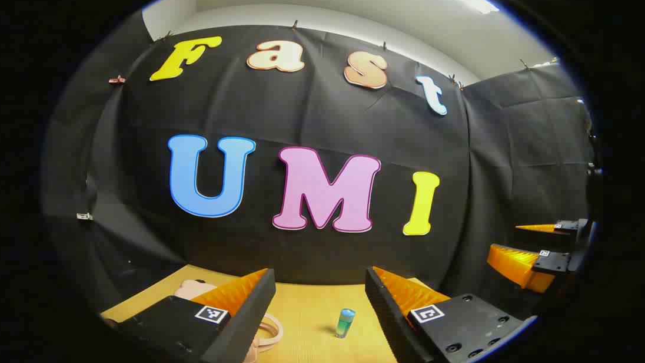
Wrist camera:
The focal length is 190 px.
Please report the distance between the lens and point (184, 128). Tell me briefly. Point (184, 128) is at a depth of 22.6 inches.
Checking: how far is point (282, 62) from point (455, 226)? Answer in a sentence. The vector from point (282, 62) to point (455, 226) has a length of 46.4 inches.
What's the depth of point (418, 294) in this frame? Tell me briefly. The camera sees point (418, 294) at a depth of 3.4 inches.
Report the depth value at point (278, 260). Answer in a sentence. As far as I can tell, point (278, 260) is 25.9 inches from the camera.
depth of point (248, 74)
Tell me briefly. The camera is separated from point (248, 74) by 24.6 inches.
Estimate how far from the lens point (474, 118) is. Tell me briefly. Point (474, 118) appears at a camera distance of 33.2 inches.
